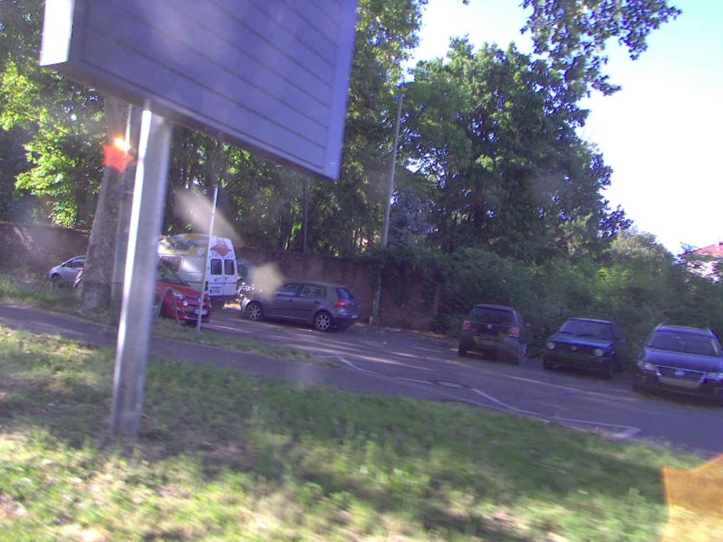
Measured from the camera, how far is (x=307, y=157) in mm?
5238

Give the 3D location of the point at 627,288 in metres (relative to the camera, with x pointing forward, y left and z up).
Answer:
(20.71, -9.80, -0.64)

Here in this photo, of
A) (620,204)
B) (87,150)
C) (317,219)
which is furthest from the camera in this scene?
(620,204)

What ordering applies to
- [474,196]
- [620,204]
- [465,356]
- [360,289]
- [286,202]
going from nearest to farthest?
[465,356], [360,289], [286,202], [474,196], [620,204]

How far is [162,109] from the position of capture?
3.74 meters

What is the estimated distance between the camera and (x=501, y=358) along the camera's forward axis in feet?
51.9

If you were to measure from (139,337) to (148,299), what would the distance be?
302 mm

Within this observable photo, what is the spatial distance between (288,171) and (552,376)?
10220 millimetres

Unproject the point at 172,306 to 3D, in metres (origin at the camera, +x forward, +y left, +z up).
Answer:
(12.44, 4.44, -0.79)

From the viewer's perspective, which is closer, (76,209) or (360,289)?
(360,289)

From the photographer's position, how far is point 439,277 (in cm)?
2033

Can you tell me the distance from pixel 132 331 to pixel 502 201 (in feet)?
133

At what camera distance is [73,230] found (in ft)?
97.2

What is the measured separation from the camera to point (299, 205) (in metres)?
34.2

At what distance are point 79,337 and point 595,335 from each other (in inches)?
551

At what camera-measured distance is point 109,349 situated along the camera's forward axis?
7091mm

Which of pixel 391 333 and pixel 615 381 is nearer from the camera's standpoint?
pixel 615 381

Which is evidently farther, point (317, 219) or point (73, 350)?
point (317, 219)

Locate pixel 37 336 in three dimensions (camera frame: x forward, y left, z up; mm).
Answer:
(7705, 4790, -933)

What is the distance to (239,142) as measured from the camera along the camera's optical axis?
439 cm

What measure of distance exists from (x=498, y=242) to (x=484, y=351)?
2591cm

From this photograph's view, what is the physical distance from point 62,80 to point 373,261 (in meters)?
17.8

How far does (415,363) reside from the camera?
41.3 ft
